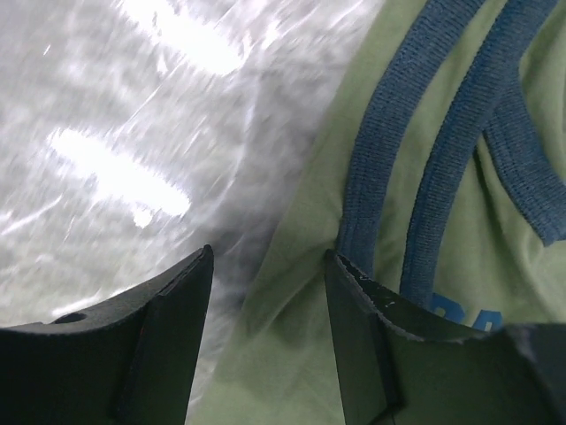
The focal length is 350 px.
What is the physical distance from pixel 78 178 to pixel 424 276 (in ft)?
0.489

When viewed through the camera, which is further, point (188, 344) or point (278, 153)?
point (278, 153)

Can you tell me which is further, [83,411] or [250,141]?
[250,141]

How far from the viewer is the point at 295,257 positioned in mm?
148

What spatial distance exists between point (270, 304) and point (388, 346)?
0.320 feet

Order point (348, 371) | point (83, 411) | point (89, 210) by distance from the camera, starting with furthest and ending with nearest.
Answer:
point (89, 210), point (348, 371), point (83, 411)

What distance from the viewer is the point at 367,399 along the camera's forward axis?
0.254 feet

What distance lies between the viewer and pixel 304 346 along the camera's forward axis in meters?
0.163

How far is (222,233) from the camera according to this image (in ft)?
0.488

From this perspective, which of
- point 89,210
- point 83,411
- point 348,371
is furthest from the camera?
point 89,210

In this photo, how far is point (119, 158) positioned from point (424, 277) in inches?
5.31

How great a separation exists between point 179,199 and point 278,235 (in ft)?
0.144

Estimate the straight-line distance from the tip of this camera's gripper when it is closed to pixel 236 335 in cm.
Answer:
4.4

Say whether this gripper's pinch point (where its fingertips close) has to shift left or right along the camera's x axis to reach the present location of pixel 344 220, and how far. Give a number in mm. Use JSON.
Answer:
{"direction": "right", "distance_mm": 32}

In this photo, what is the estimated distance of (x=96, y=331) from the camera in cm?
6.1

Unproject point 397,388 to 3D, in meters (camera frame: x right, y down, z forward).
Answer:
(0.020, 0.030, 0.060)

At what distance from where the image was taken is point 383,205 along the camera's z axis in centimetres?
14.0

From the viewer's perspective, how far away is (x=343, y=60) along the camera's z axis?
128 mm

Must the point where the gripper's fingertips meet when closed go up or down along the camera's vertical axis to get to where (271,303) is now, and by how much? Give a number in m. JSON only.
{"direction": "down", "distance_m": 0.022}

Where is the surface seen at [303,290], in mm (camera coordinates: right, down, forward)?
(10, 34, 154)

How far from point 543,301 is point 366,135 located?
0.109m

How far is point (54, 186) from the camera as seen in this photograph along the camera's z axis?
0.457 feet

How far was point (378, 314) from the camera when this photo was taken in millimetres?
80

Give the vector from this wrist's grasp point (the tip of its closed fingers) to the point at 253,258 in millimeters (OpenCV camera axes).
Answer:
(-7, 1, 4)

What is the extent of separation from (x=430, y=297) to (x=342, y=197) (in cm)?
6.0

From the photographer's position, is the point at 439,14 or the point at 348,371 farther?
the point at 439,14

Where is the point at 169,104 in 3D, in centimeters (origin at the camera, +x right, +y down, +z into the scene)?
(-4.3, -4.2, 13.1)
